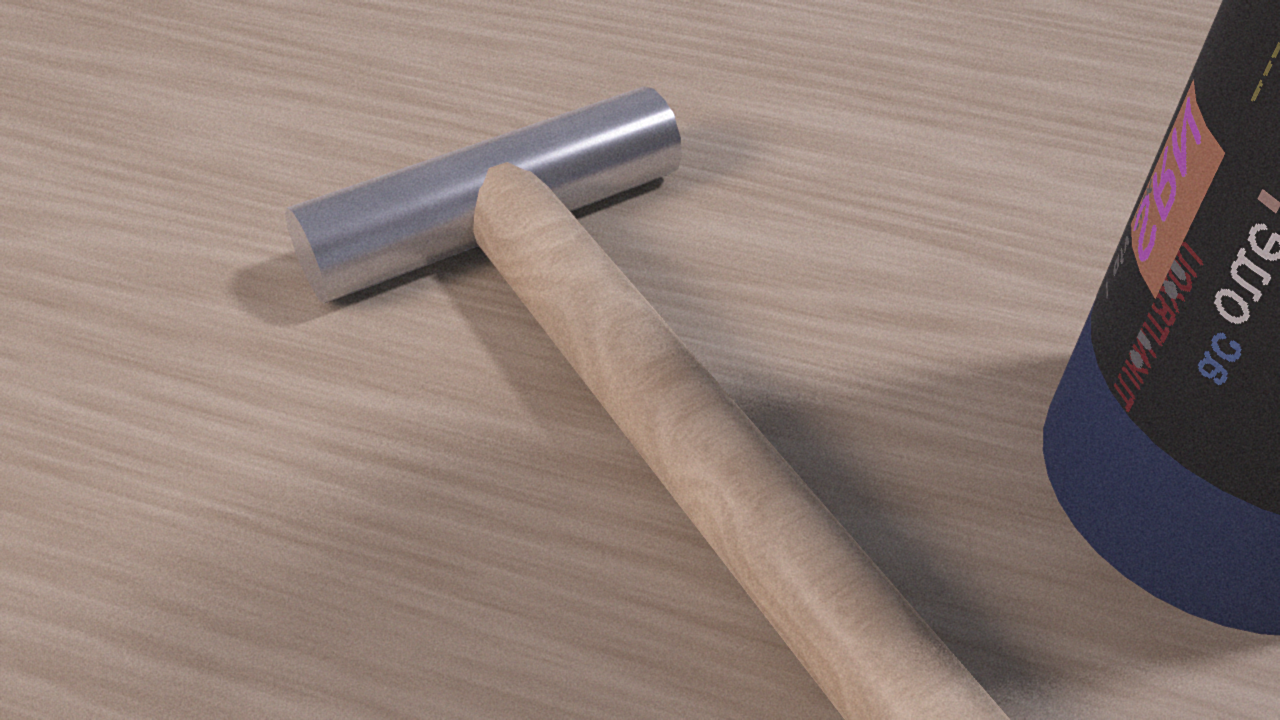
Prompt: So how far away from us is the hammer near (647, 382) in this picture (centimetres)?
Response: 27.8 cm.

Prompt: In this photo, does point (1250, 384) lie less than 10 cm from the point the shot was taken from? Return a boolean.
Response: False

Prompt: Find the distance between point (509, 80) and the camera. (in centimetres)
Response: 39.8 cm.

